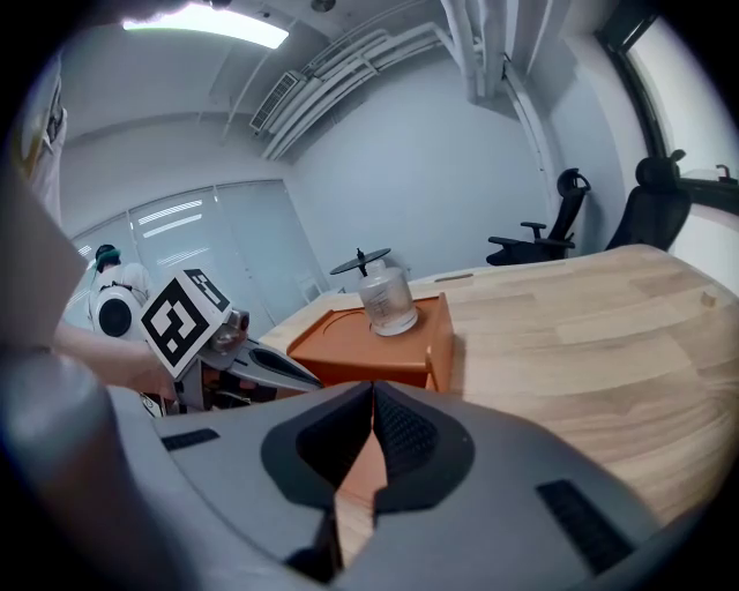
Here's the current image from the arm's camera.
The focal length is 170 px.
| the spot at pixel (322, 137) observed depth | 1.95 m. |
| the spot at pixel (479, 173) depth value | 1.40 m. |
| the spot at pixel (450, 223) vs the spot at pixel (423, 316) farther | The spot at pixel (450, 223). |
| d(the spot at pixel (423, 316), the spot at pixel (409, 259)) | 2.10 m. |
